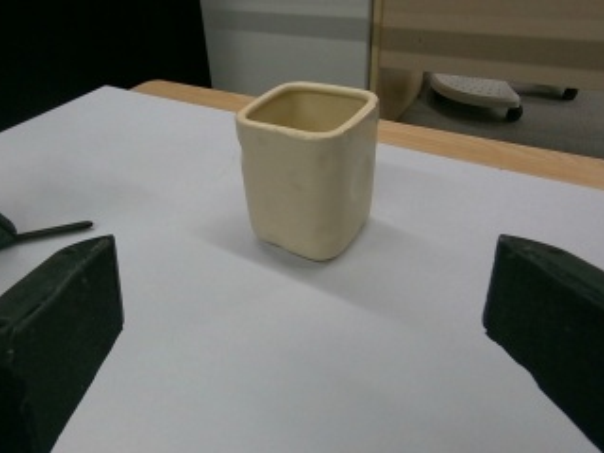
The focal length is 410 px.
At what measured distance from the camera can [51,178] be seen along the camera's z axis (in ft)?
1.413

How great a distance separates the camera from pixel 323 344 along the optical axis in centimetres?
25.7

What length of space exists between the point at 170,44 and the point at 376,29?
0.735 metres

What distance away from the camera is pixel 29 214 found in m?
0.380

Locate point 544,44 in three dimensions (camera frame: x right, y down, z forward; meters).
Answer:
(0.689, -0.520, 1.230)

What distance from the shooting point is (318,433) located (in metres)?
0.215

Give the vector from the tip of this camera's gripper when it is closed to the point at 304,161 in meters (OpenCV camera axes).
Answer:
(0.003, -0.049, 0.141)

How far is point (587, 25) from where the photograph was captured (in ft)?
3.810

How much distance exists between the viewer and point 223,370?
0.801ft

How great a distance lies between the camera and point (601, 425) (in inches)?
2.88

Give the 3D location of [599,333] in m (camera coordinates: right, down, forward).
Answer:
(0.049, 0.018, 0.072)

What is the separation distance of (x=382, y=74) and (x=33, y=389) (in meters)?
1.621

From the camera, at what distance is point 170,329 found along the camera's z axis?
0.269 m

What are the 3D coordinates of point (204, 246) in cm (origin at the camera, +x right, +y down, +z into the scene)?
(-8.1, 1.6, 33.4)

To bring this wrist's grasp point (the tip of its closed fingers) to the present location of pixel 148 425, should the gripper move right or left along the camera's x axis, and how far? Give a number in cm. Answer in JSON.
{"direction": "left", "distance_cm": 8.4}

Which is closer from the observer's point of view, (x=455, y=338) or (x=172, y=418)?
(x=172, y=418)

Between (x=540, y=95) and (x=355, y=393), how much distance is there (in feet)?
6.993

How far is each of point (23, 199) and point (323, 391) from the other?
14.39 inches

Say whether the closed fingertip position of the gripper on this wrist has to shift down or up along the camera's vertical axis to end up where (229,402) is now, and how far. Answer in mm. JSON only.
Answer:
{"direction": "down", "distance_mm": 91}

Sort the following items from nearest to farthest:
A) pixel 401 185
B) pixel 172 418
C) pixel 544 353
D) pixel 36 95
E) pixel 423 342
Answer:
pixel 544 353, pixel 172 418, pixel 423 342, pixel 401 185, pixel 36 95

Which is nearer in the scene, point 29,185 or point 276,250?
point 276,250

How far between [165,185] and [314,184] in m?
0.210

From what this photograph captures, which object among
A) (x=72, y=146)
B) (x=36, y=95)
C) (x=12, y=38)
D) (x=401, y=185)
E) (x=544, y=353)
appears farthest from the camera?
(x=36, y=95)

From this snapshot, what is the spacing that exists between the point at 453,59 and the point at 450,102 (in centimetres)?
62.0

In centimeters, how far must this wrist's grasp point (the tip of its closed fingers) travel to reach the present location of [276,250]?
21.5

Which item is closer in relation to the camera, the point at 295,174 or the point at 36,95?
the point at 295,174

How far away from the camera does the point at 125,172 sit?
1.421 ft
